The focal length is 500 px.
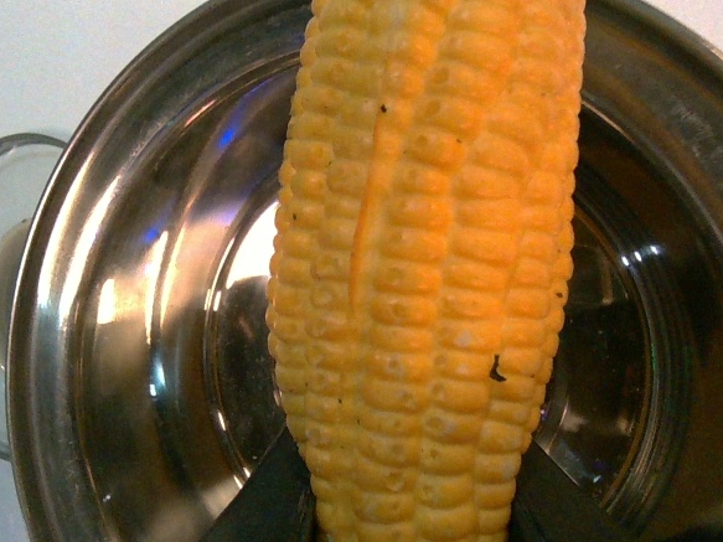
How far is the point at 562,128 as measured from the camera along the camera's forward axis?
0.068m

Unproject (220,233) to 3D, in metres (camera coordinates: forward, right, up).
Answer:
(0.188, -0.054, 0.014)

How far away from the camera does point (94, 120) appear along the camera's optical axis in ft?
0.491

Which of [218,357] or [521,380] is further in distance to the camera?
[218,357]

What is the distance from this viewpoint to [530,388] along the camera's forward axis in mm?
67

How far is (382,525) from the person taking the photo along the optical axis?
0.211ft

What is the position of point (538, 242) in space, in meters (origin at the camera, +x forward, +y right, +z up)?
(0.066, 0.024, 0.004)

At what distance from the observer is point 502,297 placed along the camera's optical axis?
0.213ft

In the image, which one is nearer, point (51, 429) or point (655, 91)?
point (655, 91)

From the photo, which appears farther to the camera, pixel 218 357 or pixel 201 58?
pixel 218 357

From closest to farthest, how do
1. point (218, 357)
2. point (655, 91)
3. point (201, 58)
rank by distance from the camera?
point (655, 91), point (201, 58), point (218, 357)

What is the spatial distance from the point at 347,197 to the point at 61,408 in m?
0.141

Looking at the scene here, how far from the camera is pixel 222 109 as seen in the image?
15.4cm

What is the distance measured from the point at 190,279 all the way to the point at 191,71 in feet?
0.250

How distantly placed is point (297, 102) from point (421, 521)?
61 mm

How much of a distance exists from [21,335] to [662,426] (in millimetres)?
197

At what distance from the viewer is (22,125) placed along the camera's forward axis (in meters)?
0.323

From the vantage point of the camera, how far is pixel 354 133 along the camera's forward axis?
0.066 m

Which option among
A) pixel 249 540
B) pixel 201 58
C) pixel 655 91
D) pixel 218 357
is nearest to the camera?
pixel 249 540

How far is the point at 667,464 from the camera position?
13.7cm

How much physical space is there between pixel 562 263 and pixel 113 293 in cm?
14.9

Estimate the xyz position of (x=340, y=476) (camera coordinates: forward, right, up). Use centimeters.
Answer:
(6.6, -0.3, -2.8)

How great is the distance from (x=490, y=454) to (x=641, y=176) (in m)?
0.088
